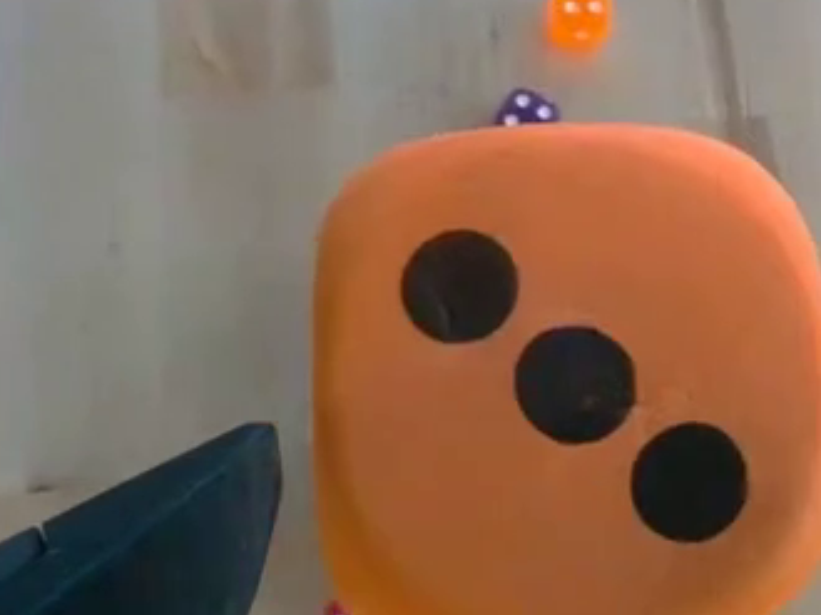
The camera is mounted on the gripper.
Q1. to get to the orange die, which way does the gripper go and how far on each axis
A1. Left: 0 centimetres; up: 1 centimetre; forward: 1 centimetre

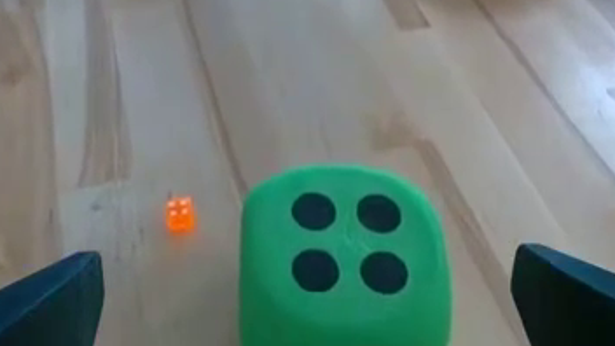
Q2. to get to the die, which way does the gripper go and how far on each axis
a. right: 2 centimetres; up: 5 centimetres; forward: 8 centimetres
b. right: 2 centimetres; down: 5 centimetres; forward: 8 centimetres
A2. b

